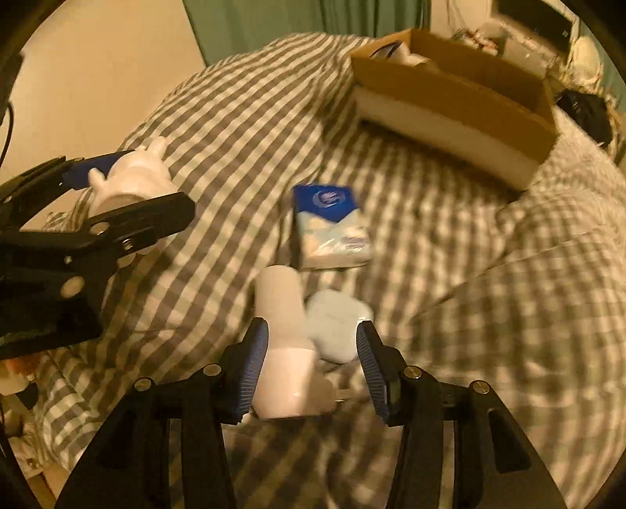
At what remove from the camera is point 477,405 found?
4.8cm

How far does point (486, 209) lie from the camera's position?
0.194 m

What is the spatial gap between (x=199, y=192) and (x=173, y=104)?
0.389ft

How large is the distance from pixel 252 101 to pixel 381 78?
138 mm

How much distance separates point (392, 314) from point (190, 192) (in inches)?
7.03

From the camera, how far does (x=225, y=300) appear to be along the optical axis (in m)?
0.164

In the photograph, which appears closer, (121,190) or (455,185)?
(121,190)

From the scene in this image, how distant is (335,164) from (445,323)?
7.51 inches

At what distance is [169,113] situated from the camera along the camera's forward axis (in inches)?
6.73

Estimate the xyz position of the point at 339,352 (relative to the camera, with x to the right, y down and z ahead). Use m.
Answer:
(0.018, 0.060, 0.154)

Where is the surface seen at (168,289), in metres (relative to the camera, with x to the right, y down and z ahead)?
(-0.096, 0.017, 0.140)

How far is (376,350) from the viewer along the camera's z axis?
84 millimetres

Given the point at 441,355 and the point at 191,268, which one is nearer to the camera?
the point at 441,355

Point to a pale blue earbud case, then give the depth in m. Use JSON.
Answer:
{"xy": [338, 327], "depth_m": 0.161}

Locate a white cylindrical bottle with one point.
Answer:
[283, 340]

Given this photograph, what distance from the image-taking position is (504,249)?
0.163m

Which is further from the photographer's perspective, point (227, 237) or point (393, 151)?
point (393, 151)

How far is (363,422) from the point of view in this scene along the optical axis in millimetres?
105

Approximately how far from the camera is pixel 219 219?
174 millimetres
